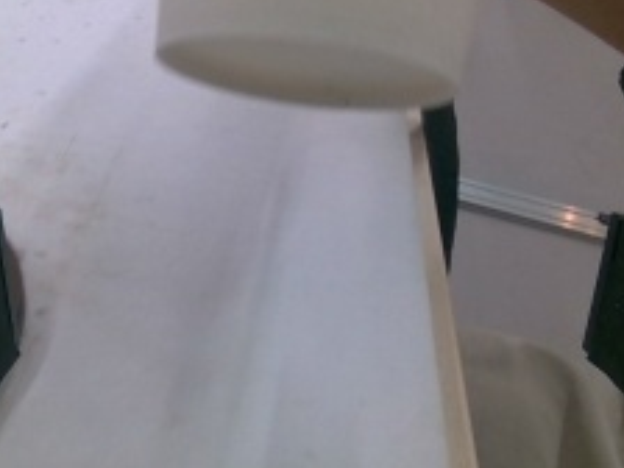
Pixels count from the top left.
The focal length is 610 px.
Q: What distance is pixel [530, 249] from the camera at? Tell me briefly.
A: The depth of pixel [530, 249] is 1263 millimeters.
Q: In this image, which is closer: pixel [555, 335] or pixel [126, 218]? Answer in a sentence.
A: Between pixel [555, 335] and pixel [126, 218], the one that comes first in depth is pixel [126, 218].
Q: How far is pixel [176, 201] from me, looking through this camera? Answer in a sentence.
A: The distance from the camera to pixel [176, 201] comes out to 258 millimeters.
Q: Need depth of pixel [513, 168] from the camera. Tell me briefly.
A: The distance from the camera to pixel [513, 168] is 1451 millimeters.
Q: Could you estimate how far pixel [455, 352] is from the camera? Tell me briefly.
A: Pixel [455, 352] is at a depth of 237 millimeters.
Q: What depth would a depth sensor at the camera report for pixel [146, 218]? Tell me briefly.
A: The range from the camera to pixel [146, 218] is 248 millimeters.
